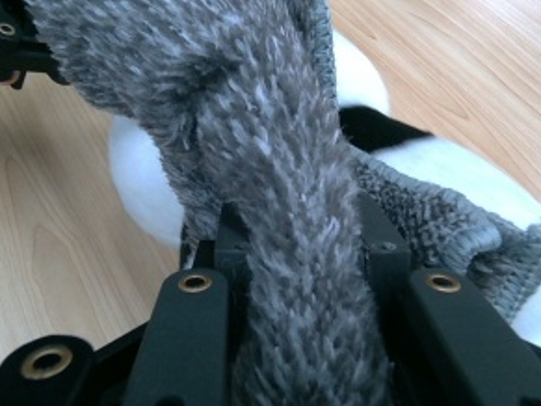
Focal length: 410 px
Which is the more distant of the spot at (508, 386) and the grey knitted scarf at (277, 159)? -> the grey knitted scarf at (277, 159)
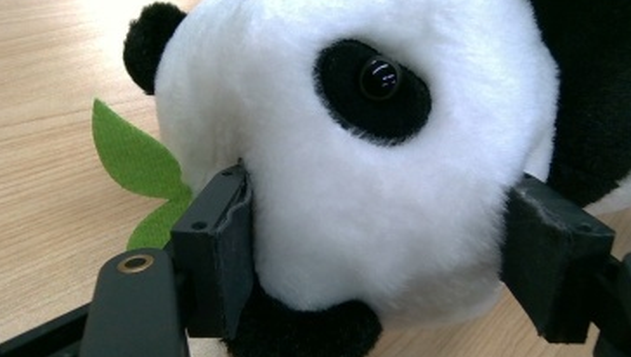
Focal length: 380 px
Which is the more distant of the spot at (203, 132) and the spot at (89, 66)? -> the spot at (89, 66)
